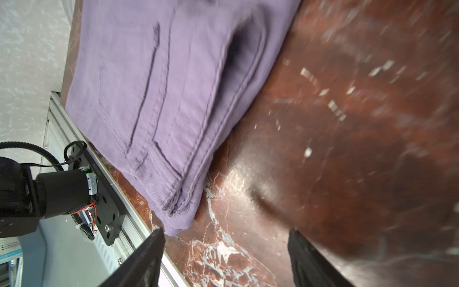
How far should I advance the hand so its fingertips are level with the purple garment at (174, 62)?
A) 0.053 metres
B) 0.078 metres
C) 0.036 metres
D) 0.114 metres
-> B)
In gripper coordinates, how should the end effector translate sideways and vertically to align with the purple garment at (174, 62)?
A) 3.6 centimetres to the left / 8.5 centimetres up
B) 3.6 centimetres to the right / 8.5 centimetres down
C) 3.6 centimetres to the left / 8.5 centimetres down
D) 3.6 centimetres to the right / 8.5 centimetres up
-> A)
